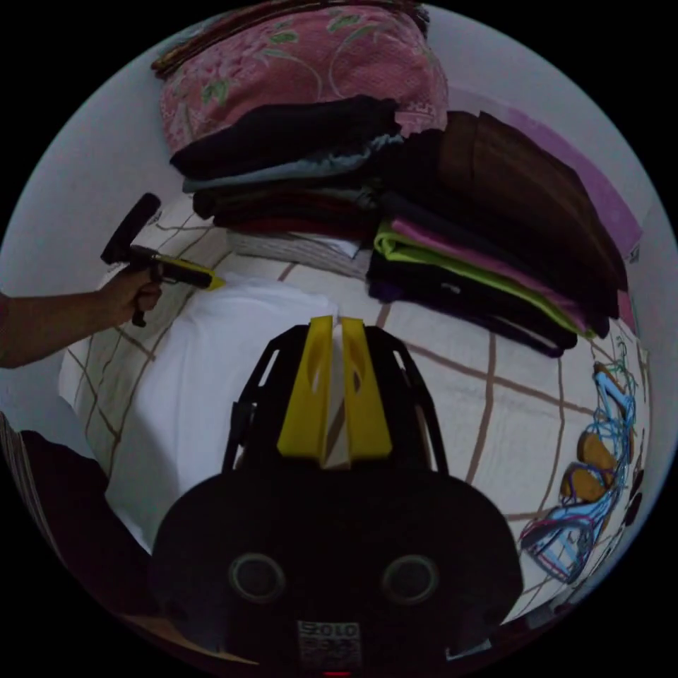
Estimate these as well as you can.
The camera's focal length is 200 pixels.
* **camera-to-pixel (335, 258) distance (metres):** 0.376
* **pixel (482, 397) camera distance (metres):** 0.288
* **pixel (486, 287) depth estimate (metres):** 0.251
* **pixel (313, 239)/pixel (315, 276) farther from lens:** pixel (315, 276)
